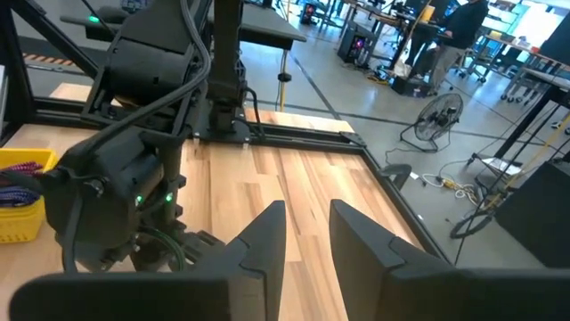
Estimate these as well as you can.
> Horizontal alignment with the yellow basket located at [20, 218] requires moving which way, left or right?
(a) right
(b) left
(b)
> how far do the fingers have to go forward to get to the yellow basket
(a) 11.9 cm
(b) 7.6 cm
(c) 29.3 cm
(d) 18.7 cm
(d)
> For the tool to point directly at the yellow basket, does it move up or down in the camera picture?
(a) up
(b) down
(b)
